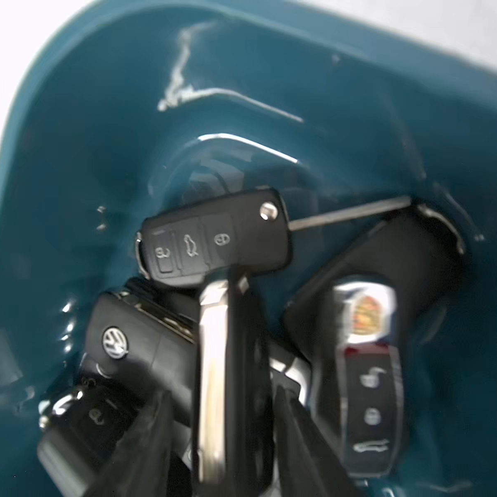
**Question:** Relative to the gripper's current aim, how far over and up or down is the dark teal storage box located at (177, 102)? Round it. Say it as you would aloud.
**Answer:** Two centimetres to the left / nine centimetres up.

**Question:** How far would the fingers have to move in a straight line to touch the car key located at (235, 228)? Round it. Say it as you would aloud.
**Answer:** Six centimetres.

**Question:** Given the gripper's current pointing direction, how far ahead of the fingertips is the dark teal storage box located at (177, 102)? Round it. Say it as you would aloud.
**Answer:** Six centimetres.

